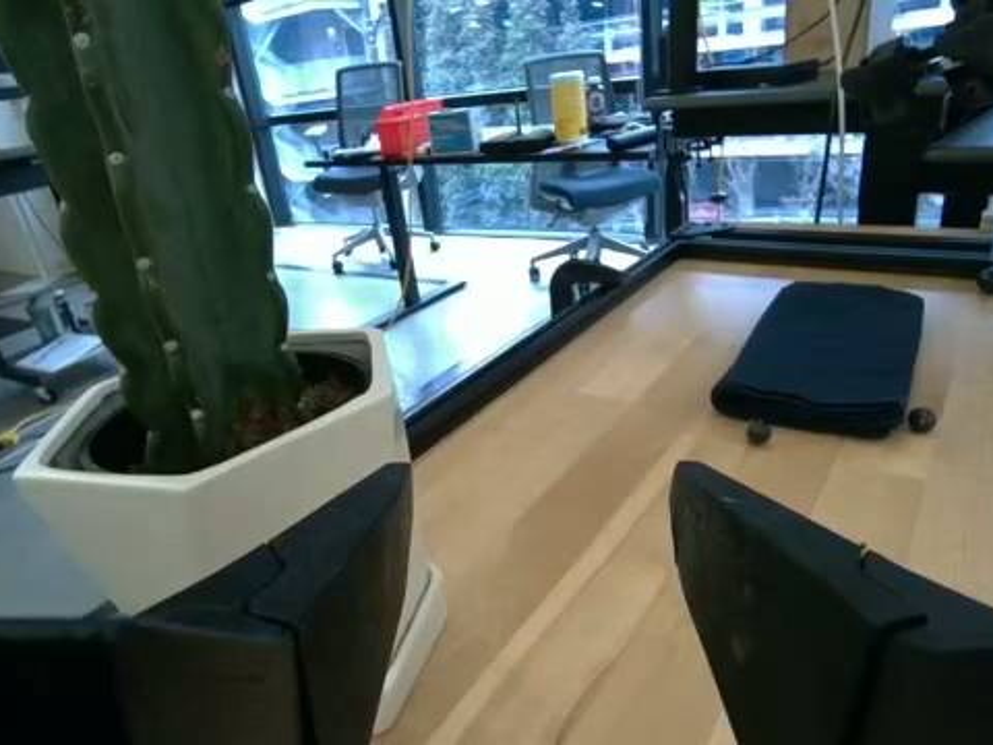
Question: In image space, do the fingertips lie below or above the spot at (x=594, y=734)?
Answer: above

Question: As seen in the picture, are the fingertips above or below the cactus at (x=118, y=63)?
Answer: below

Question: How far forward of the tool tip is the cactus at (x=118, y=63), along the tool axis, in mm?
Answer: around 115 mm

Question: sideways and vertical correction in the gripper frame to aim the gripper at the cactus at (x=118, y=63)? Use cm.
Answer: left 11.7 cm and up 7.6 cm

